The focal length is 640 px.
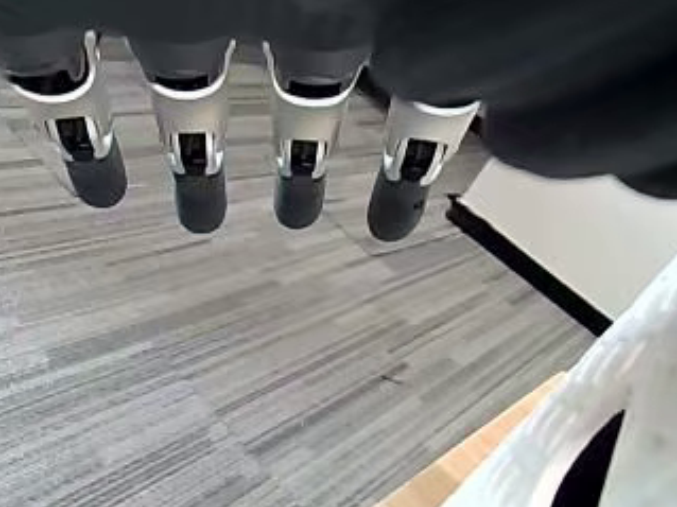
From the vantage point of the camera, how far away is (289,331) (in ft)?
3.080

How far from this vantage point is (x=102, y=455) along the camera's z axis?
2.147 ft

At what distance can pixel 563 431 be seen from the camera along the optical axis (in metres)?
0.113

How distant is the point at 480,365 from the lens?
109.0 centimetres

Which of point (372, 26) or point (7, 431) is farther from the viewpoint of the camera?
point (7, 431)

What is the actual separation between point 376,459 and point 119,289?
0.414 m

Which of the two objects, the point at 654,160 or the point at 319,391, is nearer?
the point at 654,160

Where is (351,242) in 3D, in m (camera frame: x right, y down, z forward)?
(0.019, -0.017, 1.216)

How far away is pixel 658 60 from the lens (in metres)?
0.052

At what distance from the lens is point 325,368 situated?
2.992 ft

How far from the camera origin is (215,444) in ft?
2.382

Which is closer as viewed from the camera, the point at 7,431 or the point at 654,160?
the point at 654,160

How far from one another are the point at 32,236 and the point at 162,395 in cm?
30.3

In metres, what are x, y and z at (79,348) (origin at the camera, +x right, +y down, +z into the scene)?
(-0.315, 0.116, 0.749)

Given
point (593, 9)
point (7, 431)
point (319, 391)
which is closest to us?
point (593, 9)

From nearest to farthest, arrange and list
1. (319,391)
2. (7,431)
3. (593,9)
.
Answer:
(593,9) < (7,431) < (319,391)

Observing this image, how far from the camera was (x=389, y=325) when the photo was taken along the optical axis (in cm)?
106.0

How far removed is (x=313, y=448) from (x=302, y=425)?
1.39 inches

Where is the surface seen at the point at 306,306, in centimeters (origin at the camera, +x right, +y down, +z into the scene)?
(-5.4, 8.6, 100.3)

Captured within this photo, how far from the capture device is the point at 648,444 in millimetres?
78

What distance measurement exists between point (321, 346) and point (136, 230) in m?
0.332

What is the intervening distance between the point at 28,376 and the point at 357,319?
512mm

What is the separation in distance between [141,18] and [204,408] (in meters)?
0.749
